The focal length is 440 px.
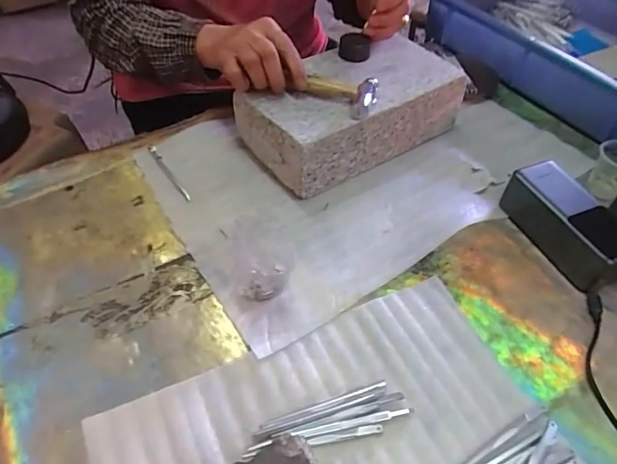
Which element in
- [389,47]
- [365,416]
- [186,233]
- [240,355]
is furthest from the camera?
[389,47]

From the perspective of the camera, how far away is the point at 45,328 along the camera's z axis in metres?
0.377

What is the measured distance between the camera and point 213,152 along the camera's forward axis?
54.3cm

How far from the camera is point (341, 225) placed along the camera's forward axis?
465mm

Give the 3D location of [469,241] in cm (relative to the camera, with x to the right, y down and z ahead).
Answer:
(16.7, 1.0, 45.8)

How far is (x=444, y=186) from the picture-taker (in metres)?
0.504

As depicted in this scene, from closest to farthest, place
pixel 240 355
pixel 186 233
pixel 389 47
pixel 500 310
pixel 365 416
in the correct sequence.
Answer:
pixel 365 416
pixel 240 355
pixel 500 310
pixel 186 233
pixel 389 47

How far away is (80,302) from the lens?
39.8 centimetres

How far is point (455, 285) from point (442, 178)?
5.68 inches

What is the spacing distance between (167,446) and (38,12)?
238.4 cm

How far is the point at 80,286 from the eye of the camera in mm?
411

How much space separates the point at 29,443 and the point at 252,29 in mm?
420

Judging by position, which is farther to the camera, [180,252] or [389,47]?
[389,47]

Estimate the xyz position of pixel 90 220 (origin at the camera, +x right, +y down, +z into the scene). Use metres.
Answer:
(-0.228, -0.012, 0.460)

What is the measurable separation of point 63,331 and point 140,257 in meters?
0.093

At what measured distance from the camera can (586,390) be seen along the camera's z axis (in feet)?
1.161

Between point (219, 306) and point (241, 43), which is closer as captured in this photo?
point (219, 306)

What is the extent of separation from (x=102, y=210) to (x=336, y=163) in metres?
0.255

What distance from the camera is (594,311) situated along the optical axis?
402mm

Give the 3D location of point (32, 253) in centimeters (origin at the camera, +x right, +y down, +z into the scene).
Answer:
(-27.1, 2.1, 43.1)

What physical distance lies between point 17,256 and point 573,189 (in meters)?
0.556

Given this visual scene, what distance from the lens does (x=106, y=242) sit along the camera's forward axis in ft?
1.457
